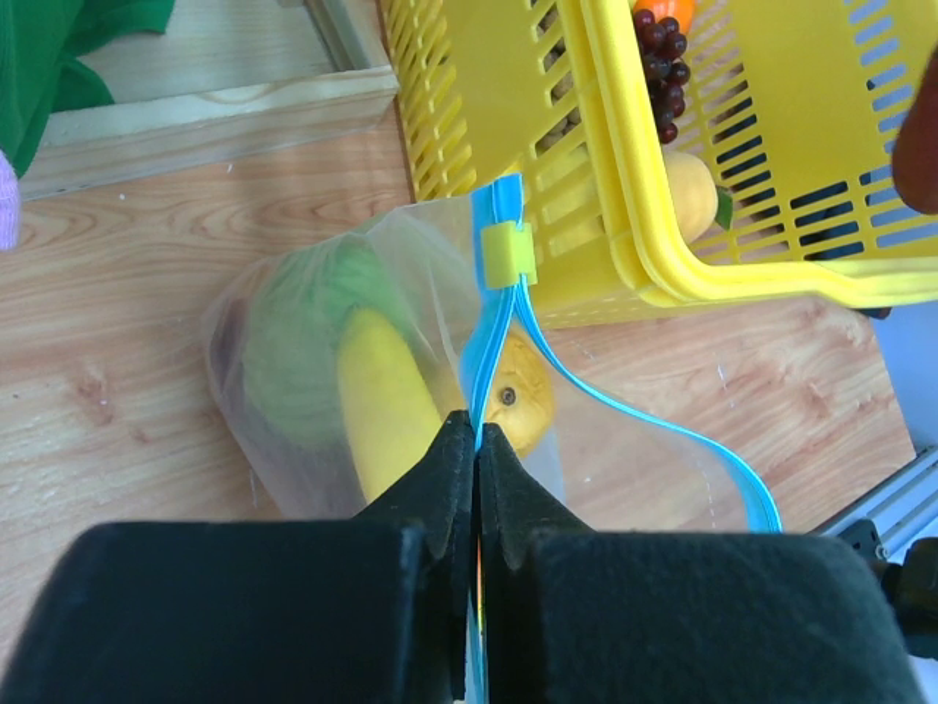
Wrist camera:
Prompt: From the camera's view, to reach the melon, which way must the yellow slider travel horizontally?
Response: left

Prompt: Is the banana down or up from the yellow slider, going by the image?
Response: down

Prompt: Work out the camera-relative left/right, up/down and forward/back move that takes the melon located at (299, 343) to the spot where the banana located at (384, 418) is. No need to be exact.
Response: 4 cm to the right, 3 cm down, 3 cm back

